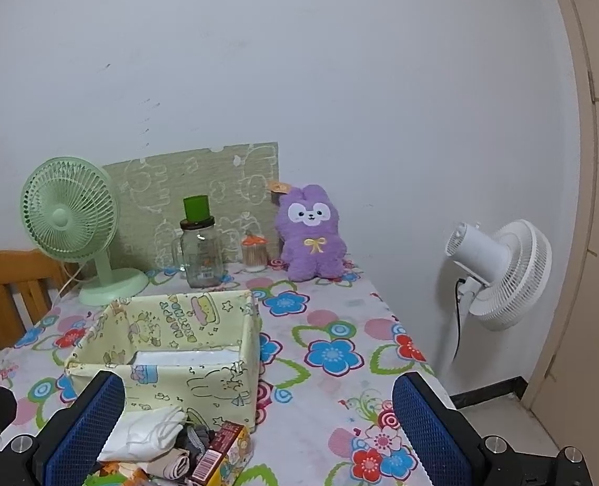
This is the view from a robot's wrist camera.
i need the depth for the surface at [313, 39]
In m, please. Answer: 0.654 metres
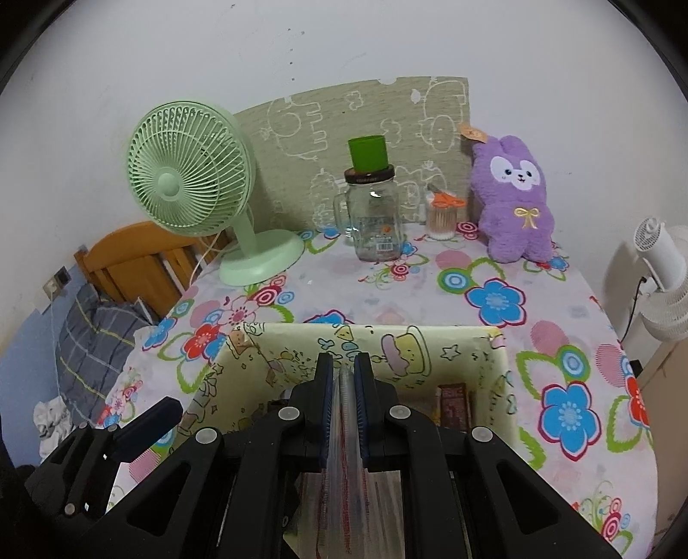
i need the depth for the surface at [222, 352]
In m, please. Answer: 0.176 metres
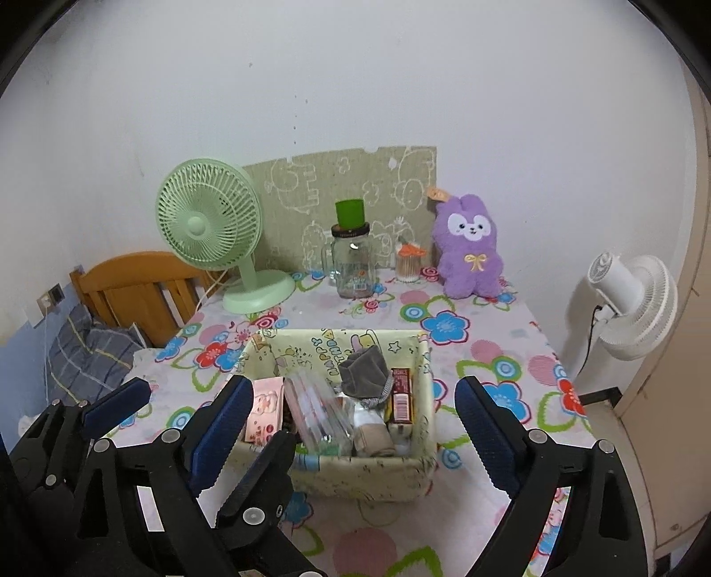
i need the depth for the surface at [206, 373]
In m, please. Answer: 0.386 metres
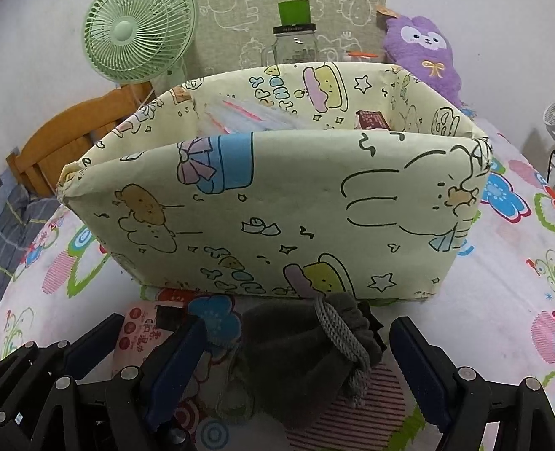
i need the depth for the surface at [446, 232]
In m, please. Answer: 0.086 metres
